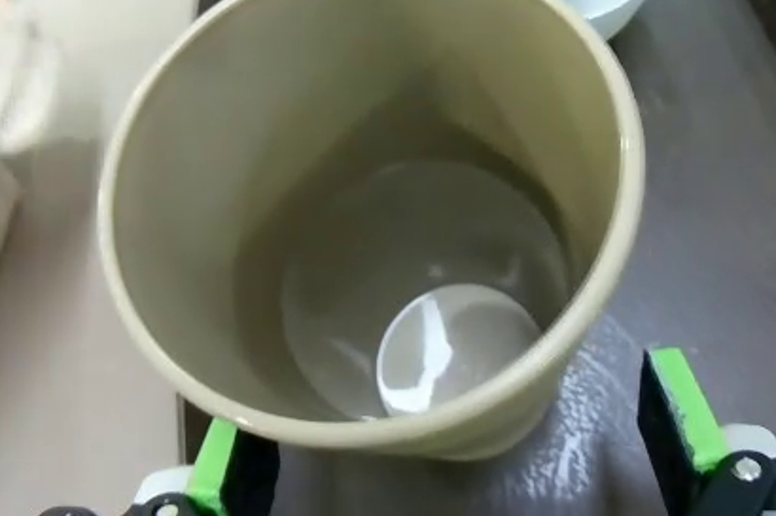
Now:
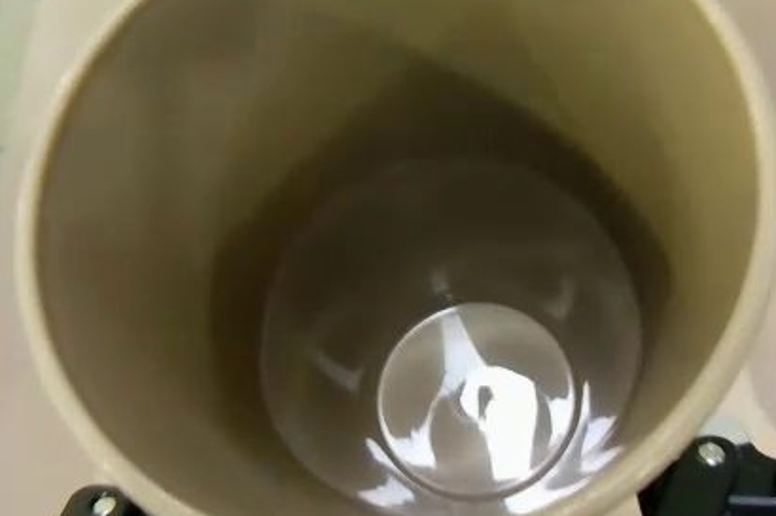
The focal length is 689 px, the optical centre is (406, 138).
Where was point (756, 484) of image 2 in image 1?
on the gripper
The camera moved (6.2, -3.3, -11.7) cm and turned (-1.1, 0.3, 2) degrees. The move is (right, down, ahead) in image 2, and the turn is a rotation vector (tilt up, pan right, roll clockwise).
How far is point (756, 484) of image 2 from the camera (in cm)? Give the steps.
In image 1: it moves with the camera, so can't triangulate
Estimated depth ≈ 8.5 cm
